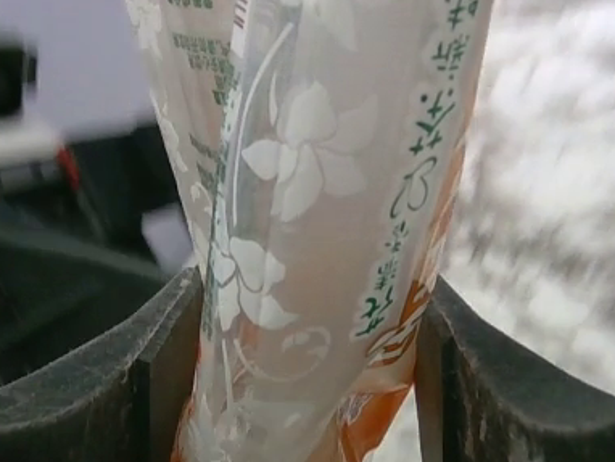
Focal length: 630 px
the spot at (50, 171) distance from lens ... 286 mm
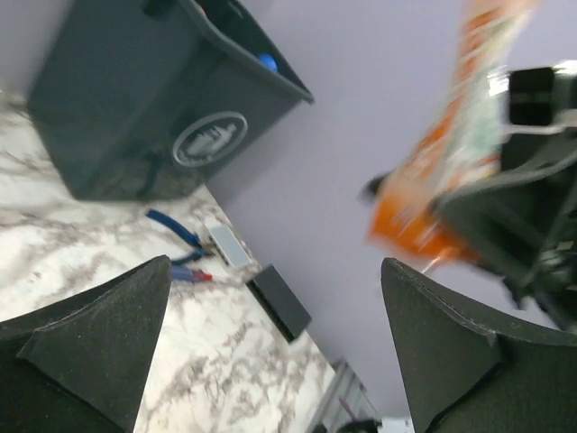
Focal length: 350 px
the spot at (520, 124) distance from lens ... 266 mm
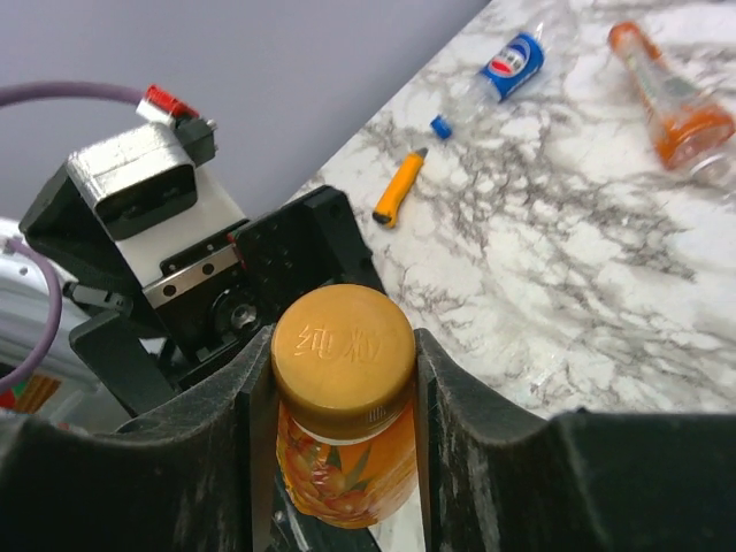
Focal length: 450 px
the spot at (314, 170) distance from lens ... 816 mm
